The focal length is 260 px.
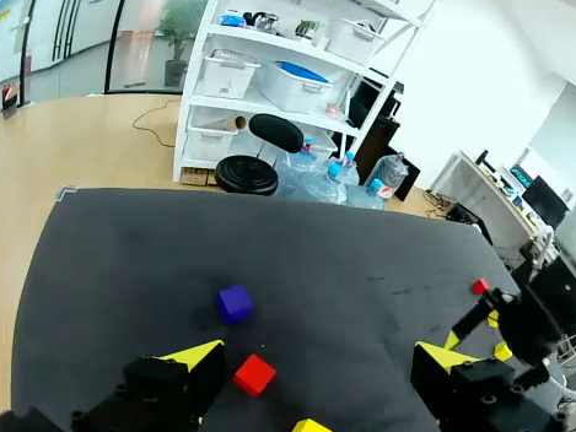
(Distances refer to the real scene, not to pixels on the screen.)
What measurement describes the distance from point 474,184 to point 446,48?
5.797 ft

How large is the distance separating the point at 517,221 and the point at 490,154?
888 mm

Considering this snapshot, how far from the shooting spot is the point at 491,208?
2.45m

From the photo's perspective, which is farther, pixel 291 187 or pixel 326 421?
pixel 291 187

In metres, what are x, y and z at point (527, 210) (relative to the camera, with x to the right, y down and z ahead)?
(2.303, -0.158, 1.718)

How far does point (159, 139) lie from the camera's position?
71.98 inches

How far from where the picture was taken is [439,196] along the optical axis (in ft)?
9.04

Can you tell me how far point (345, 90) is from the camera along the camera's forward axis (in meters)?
1.83

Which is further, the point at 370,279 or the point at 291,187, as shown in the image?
the point at 291,187

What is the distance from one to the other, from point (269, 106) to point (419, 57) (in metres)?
1.52

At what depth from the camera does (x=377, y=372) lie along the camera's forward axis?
0.27 m

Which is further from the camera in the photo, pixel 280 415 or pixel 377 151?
pixel 377 151

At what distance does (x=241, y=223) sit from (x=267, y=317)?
0.16m

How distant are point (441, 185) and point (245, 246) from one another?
295.3 cm

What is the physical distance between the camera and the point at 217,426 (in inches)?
7.06

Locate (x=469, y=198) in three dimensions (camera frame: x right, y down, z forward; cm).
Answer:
(231.8, -30.9, 274.5)

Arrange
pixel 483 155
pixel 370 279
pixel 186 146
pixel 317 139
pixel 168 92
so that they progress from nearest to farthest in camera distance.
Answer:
1. pixel 370 279
2. pixel 186 146
3. pixel 317 139
4. pixel 483 155
5. pixel 168 92

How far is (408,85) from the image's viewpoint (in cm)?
194.1

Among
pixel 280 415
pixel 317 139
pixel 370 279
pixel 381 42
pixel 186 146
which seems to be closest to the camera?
pixel 280 415

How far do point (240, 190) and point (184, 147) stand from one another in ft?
2.04

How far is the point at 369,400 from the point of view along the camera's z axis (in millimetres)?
238

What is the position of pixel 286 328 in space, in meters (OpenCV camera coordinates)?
(-0.003, 0.133, 0.288)

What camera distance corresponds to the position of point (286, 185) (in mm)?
1430
